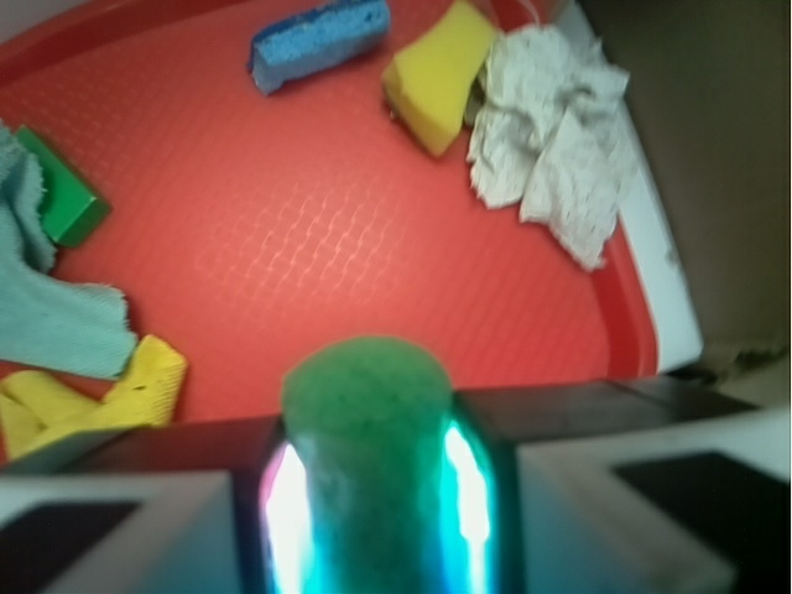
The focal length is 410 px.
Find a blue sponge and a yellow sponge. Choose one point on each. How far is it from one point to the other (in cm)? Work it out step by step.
Blue sponge: pixel (318, 37), depth ~ 19.1 cm
Yellow sponge: pixel (436, 74), depth ~ 18.0 cm
Offset in the image plane ~ 6.0 cm
Depth offset = 19.1 - 18.0 = 1.1 cm
Total distance = sqrt(offset in the image plane**2 + depth offset**2) = sqrt(6.0**2 + 1.1**2) = 6.1 cm
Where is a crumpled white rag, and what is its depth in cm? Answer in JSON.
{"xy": [551, 130], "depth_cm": 19.0}
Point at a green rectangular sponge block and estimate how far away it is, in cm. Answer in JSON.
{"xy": [61, 188], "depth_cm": 18.9}
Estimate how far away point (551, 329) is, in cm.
21.7
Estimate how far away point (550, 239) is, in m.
0.218
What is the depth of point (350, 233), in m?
0.211
